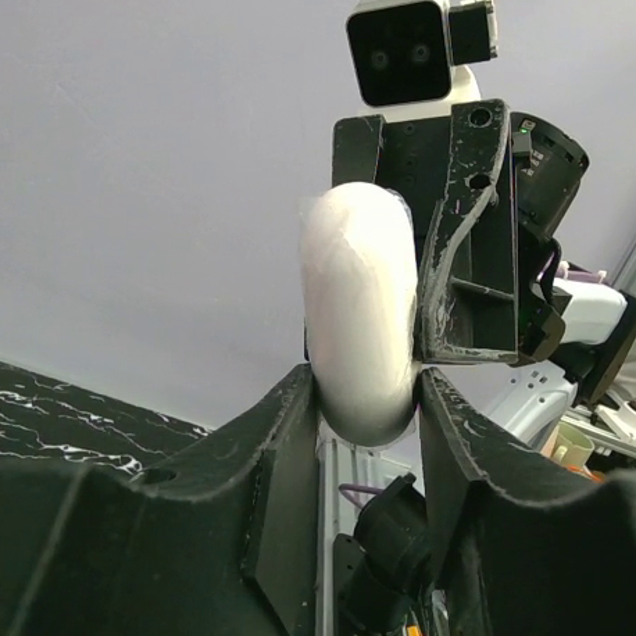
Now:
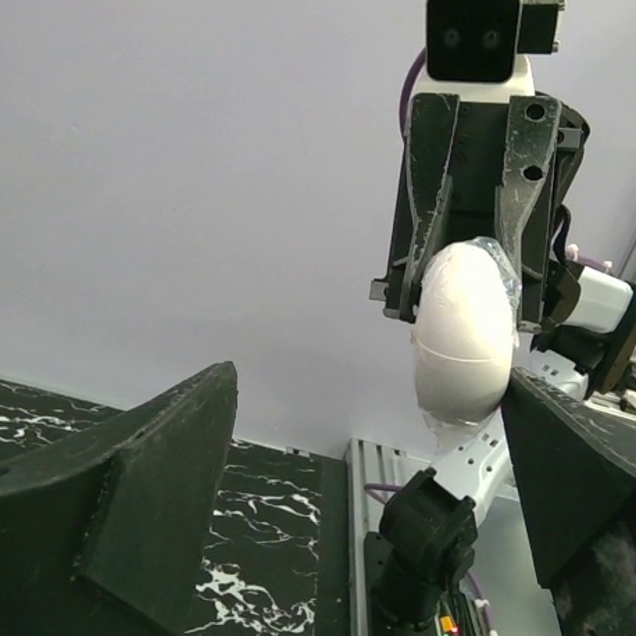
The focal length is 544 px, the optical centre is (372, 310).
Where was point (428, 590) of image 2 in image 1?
[398, 600]
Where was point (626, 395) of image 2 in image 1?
[598, 409]
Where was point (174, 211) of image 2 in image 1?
[160, 186]
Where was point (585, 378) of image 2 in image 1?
[574, 387]
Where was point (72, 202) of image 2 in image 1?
[52, 166]
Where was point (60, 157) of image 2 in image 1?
[42, 118]
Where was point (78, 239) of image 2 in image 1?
[55, 207]
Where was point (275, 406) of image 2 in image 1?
[250, 397]
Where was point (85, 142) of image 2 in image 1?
[70, 104]
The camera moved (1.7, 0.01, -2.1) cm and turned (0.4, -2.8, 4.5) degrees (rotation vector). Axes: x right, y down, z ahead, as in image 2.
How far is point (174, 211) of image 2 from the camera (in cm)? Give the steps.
In image 1: (160, 186)
Lens distortion: small
With the camera's turn undone = (160, 186) rotated by (-0.4, 2.8, -4.5) degrees = (182, 208)
Parallax in x = 182 − 174 = 8 px, too small to triangulate
Estimated depth ≈ 72.1 cm
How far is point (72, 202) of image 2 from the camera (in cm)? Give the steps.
In image 1: (52, 166)
Lens distortion: small
With the camera's turn undone = (52, 166) rotated by (-0.4, 2.8, -4.5) degrees = (78, 198)
Parallax in x = 78 − 72 = 6 px, too small to triangulate
Estimated depth ≈ 70.9 cm
